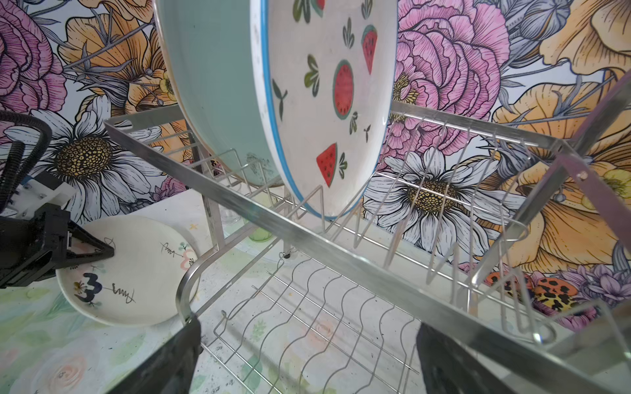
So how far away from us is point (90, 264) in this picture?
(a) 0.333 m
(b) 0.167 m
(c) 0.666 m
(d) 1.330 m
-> a
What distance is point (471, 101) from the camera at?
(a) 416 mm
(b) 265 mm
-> a
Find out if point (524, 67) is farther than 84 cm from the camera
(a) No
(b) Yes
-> a
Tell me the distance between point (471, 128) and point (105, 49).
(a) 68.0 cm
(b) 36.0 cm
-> a
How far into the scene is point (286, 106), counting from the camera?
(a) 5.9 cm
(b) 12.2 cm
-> b
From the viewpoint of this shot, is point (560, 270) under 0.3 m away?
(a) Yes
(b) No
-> b
